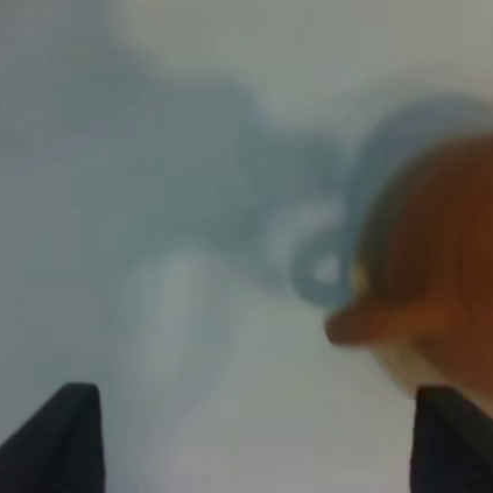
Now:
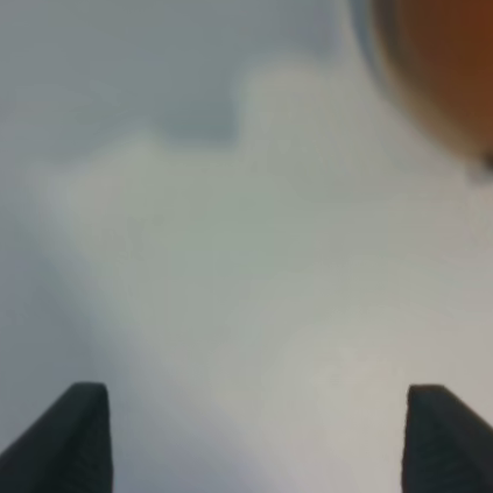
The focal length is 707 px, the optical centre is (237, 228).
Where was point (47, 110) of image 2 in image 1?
[109, 357]
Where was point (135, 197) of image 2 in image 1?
[176, 429]
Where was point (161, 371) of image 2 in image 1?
out of view
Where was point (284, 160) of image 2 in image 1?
[300, 398]
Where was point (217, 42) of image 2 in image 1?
[243, 304]
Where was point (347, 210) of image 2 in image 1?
[356, 442]
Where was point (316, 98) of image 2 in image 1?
[324, 347]
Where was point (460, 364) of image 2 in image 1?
out of view
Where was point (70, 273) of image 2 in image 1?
out of view
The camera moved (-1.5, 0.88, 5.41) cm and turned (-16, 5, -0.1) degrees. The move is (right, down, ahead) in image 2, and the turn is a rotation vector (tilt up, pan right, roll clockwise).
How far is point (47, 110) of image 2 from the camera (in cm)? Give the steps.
Match in image 1: (109, 357)
Lens distortion: small
Without the rotation = (109, 357) rotated by (16, -5, 0.1) degrees = (46, 158)
Disparity in y = 158 - 110 = 48 px
Pixels from centre = 158 - 228 = -70 px
Depth = (focal length · move down - pixels from centre · move ahead) / disparity = (707 · 0.88 - (-70) · 5.41) / 48 = (622.16 - (-378.7)) / 48 = 1000.86 / 48 = 20.9 cm
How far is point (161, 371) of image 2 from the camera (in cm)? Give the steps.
Match in image 1: out of view, so can't triangulate
Depth by eye ≈ 23.7 cm
